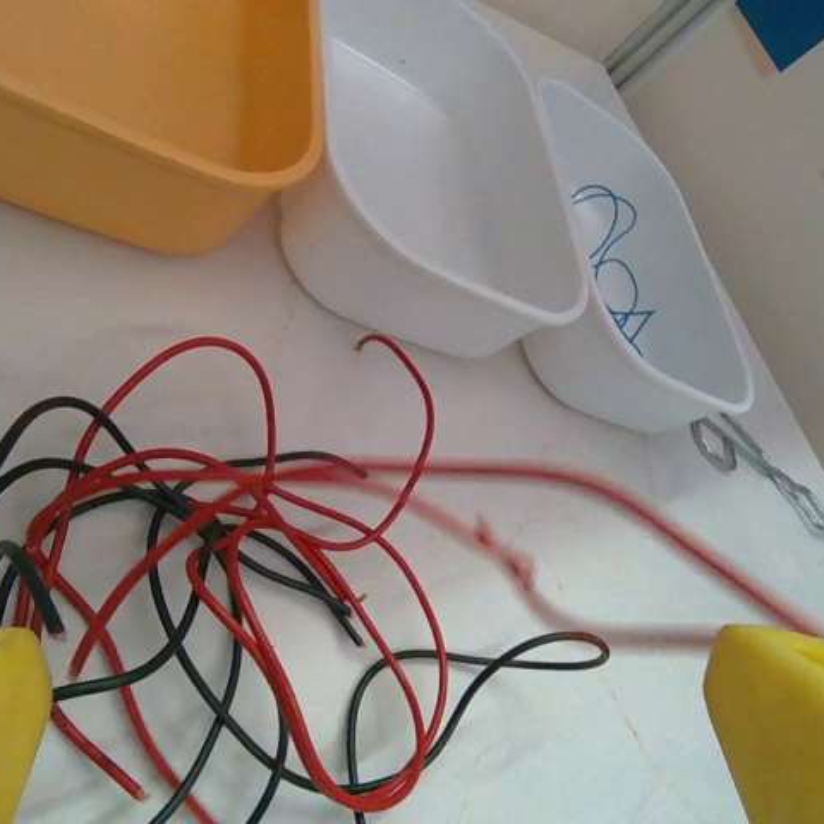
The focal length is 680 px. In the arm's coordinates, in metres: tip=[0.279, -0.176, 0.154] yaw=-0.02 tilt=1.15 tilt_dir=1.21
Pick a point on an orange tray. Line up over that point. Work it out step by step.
Orange tray: pixel (72, 138)
Where the gripper would land: (89, 759)
Offset right in the image ≈ -0.058 m
Offset up in the image ≈ 0.167 m
Image right, in the arm's axes = (cos(yaw), sin(yaw)) = (cos(-0.02), sin(-0.02)) = (1.000, -0.020)
Image up, in the arm's axes = (-sin(yaw), cos(yaw)) = (0.020, 1.000)
Move = offset right × image right + offset up × image up = -0.058 × (1.000, -0.020) + 0.167 × (0.020, 1.000) = (-0.055, 0.168) m
New position = tip + move = (0.279, -0.176) + (-0.055, 0.168) = (0.224, -0.008) m
Length of the move = √((-0.055)² + 0.168²) = 0.177 m
Lined up to begin with (within 0.02 m)? 0.177 ≥ 0.02, so no
